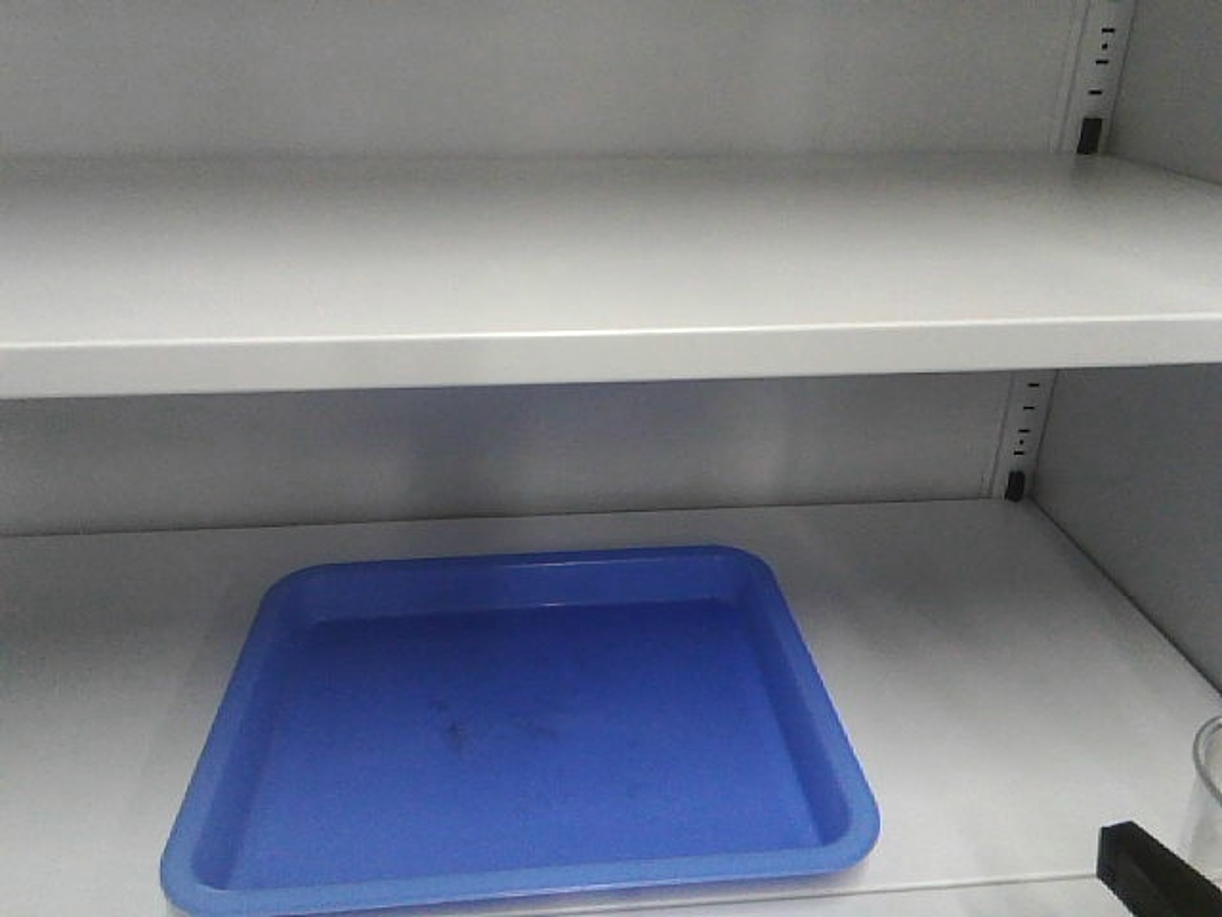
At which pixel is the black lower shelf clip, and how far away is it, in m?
(1016, 478), 0.783 m
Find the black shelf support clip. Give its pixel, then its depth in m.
(1093, 128), 0.661 m
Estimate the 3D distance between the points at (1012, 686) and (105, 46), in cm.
69.5
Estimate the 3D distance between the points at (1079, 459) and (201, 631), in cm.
64.2
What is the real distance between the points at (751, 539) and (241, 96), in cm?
47.3
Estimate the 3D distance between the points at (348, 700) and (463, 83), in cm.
40.4
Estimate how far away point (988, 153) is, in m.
0.673
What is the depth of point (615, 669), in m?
0.583
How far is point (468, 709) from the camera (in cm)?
55.0
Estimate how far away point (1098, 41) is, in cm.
63.8
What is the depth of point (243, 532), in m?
0.736
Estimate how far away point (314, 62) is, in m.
0.614
